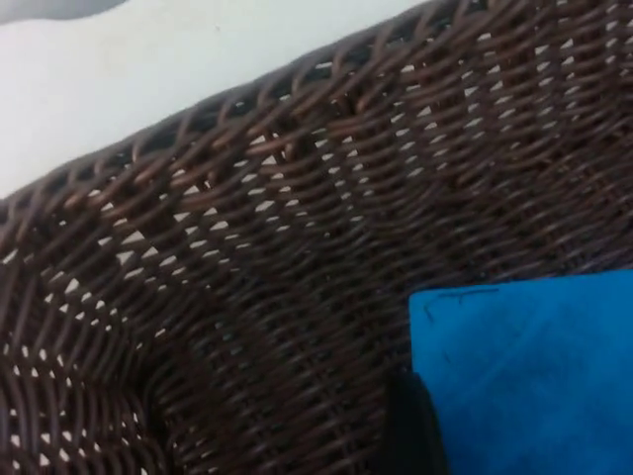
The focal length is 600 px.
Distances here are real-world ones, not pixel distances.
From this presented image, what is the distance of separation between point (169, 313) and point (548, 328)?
12.3 centimetres

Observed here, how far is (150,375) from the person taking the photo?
0.642ft

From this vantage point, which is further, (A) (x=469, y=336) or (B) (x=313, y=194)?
(B) (x=313, y=194)

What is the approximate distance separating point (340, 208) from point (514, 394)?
9.3cm

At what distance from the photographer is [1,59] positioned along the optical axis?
0.285 meters

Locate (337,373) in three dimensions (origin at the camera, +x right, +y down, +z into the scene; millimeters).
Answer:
(5, 39, 189)

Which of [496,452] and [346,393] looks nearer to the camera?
[496,452]

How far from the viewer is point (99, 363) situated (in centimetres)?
18.2

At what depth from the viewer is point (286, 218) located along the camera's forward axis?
0.192 meters

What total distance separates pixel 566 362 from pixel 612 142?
4.50 inches

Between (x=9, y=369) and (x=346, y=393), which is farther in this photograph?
(x=346, y=393)

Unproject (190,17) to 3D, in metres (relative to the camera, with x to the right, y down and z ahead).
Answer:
(-0.059, -0.105, 0.276)

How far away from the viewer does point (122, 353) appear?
0.191m

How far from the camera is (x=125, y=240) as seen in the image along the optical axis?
0.176m

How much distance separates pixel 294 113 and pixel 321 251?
0.054 metres

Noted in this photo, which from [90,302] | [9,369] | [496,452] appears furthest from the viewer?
[90,302]

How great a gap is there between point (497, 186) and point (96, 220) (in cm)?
12.7

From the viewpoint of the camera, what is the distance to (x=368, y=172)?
0.622 feet

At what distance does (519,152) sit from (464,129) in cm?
2.5

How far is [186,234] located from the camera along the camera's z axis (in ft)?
0.601

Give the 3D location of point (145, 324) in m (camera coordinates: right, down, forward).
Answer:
(-0.057, 0.024, 0.197)

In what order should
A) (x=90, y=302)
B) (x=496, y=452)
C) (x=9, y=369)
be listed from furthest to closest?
1. (x=90, y=302)
2. (x=9, y=369)
3. (x=496, y=452)

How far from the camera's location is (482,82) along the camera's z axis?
18.1 centimetres
